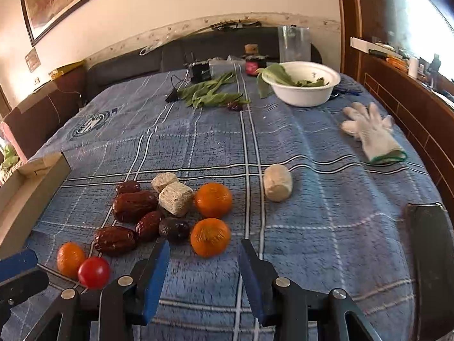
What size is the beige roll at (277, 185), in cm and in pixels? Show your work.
Real size ≈ 3.7 cm
Opposite edges: (276, 163), (279, 202)
Size in the image = √((279 - 276)² + (202 - 163)²) = 39 px
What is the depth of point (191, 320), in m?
0.122
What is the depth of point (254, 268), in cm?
8.7
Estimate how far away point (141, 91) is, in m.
0.518
